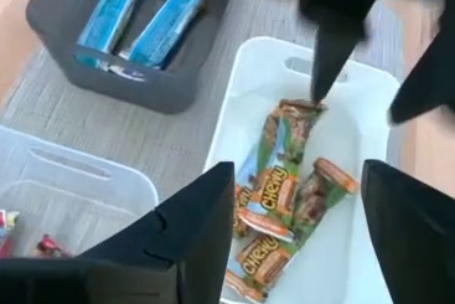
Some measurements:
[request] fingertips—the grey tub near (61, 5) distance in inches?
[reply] 11.7 in
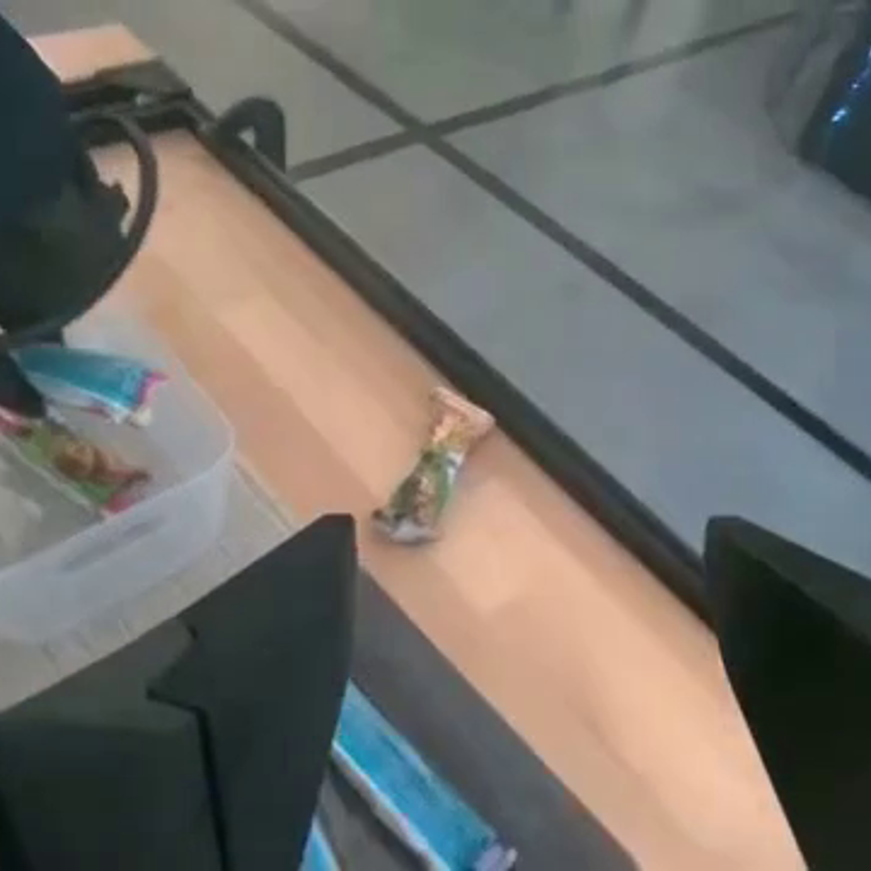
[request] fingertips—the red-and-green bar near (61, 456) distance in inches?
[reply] 15.6 in
